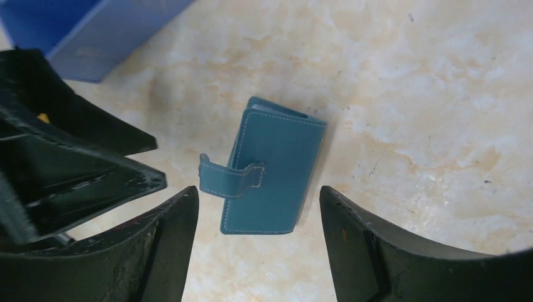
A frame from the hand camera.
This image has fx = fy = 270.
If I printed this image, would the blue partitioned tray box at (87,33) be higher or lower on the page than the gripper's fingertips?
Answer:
Higher.
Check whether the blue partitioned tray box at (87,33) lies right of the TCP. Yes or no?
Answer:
No.
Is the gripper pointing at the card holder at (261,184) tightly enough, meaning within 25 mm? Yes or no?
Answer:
No.
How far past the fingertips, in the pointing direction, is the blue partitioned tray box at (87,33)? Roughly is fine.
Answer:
15 cm.
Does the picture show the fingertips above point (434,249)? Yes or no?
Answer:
Yes.
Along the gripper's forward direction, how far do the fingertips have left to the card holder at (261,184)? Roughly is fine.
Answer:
4 cm.
